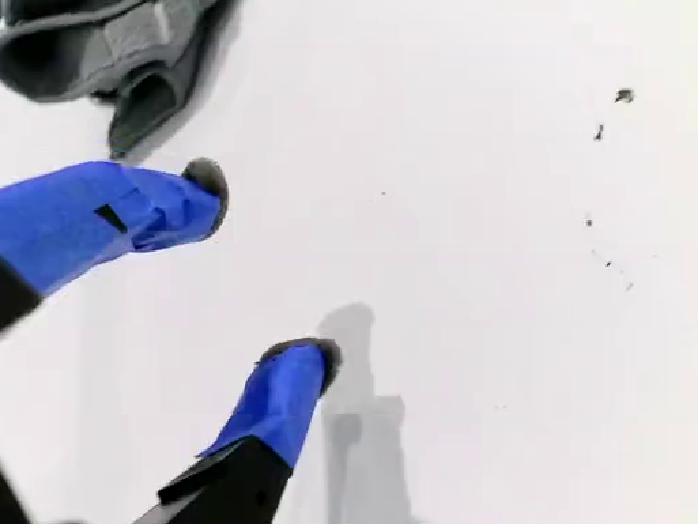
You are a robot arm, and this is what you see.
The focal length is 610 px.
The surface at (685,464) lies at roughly 3.4 inches from the camera.
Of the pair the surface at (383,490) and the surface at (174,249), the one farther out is the surface at (174,249).
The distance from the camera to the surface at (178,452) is 6.9 inches.
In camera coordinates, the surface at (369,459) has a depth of 5.0 inches.
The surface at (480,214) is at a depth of 5.0 inches.
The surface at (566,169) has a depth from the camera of 4.6 inches.
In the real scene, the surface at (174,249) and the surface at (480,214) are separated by 4.9 inches, point to point.
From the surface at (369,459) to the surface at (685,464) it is 2.4 inches.
